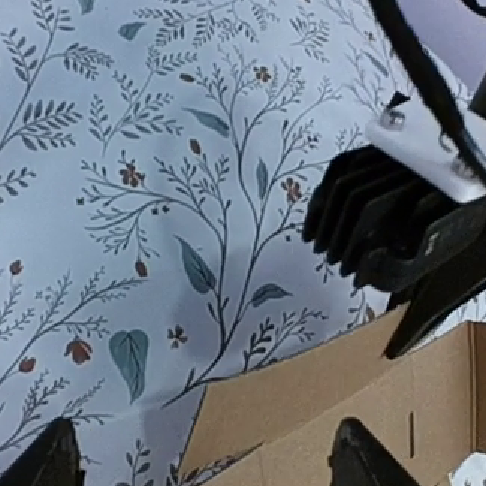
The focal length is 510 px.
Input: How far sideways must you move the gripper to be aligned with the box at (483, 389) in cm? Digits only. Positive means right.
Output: 17.5
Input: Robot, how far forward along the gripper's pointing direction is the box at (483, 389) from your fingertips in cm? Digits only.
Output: 13.1
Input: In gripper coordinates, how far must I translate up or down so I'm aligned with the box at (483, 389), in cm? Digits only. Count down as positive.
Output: 14.6
